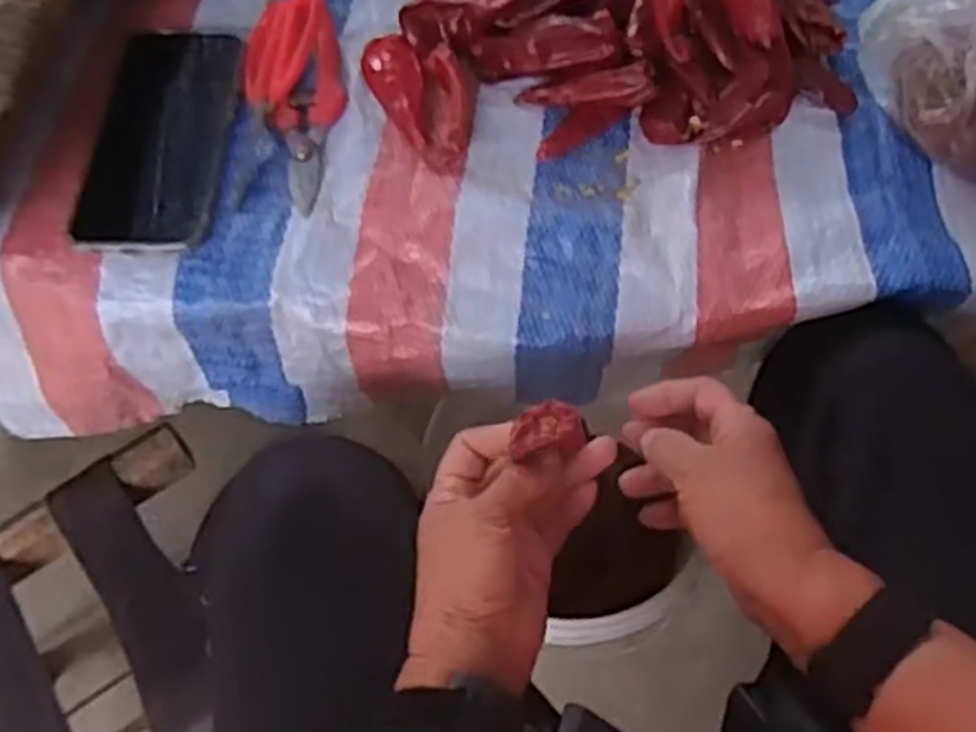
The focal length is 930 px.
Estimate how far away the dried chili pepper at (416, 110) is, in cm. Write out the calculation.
Edges: (369, 42), (463, 164)
Real size ≈ 9.9 cm
Apparent size = √((463 - 369)² + (164 - 42)²) = 154 px
Distance = focal length · real size / apparent size = 930 · 9.9 / 154 = 59.8 cm
